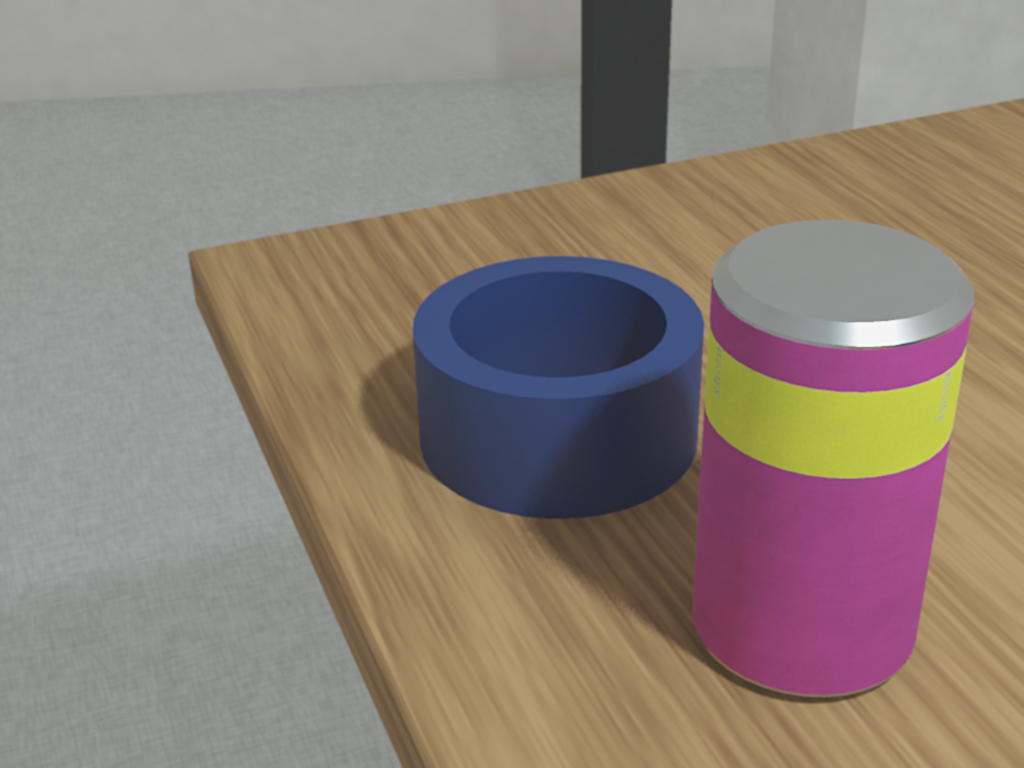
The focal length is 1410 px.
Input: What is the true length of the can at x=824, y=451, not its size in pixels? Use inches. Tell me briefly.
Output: Best guess, 5.2 inches.
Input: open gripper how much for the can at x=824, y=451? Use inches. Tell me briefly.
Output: About 2.5 inches, judging by the image.
